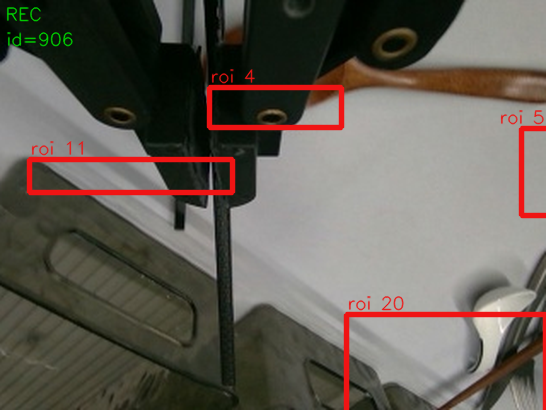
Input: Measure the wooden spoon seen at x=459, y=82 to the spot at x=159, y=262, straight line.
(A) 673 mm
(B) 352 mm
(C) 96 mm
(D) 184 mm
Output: (D) 184 mm
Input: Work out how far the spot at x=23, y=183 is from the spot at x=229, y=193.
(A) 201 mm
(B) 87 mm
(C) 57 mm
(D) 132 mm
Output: (D) 132 mm
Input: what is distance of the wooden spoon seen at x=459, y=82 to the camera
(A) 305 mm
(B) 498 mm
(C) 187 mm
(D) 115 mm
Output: (C) 187 mm
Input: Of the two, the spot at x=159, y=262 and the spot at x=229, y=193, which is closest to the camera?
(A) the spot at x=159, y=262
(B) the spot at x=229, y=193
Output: (B) the spot at x=229, y=193
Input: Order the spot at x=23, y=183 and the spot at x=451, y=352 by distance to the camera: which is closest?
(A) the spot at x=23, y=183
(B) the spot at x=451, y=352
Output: (A) the spot at x=23, y=183
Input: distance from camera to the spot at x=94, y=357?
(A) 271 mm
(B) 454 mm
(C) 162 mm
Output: (A) 271 mm
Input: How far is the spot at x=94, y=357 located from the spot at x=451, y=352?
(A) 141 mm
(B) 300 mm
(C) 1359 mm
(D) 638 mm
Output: (B) 300 mm
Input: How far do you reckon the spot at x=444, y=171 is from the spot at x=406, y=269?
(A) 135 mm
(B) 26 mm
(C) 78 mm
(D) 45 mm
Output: (C) 78 mm
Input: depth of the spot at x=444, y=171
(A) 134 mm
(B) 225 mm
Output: (B) 225 mm
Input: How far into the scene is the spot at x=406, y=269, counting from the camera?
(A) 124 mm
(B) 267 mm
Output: (B) 267 mm
